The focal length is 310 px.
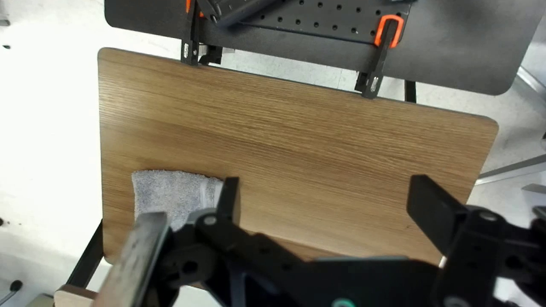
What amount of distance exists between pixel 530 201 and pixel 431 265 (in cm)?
124.8

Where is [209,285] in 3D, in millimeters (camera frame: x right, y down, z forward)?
(-24, 48, 115)

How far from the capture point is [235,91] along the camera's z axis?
0.492 metres

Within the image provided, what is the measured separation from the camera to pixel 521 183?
102.6 cm

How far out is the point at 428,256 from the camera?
51.9 cm

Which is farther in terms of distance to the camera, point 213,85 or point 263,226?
point 263,226

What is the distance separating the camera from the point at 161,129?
540mm

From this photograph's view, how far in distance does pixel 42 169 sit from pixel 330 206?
62.82 inches

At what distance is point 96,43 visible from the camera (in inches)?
49.23

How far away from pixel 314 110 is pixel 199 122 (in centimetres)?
19.1

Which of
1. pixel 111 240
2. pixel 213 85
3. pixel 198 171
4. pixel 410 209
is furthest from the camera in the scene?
pixel 111 240

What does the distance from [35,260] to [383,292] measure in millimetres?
2259

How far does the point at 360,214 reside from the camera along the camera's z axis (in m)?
0.517

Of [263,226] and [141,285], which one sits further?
[263,226]

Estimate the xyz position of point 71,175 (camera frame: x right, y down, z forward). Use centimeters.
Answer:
(-98.1, 10.1, 151.6)

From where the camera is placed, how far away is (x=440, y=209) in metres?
0.134

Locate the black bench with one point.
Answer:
(460, 55)

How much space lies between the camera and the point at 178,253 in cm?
10.7
